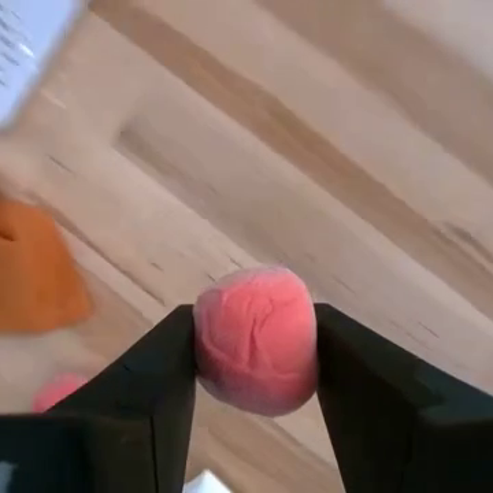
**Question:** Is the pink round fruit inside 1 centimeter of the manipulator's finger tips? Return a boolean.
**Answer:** false

